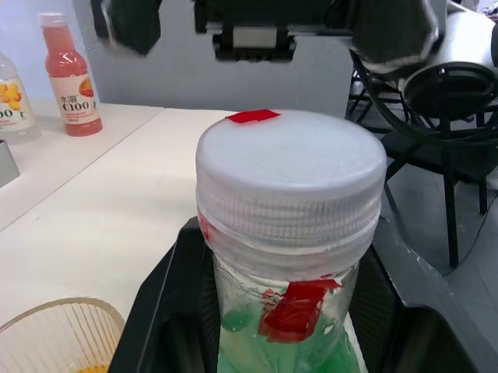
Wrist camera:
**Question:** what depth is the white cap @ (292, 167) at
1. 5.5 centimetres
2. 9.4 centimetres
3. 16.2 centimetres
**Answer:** 1.

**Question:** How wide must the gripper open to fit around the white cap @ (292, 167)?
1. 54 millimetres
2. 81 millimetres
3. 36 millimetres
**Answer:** 3.

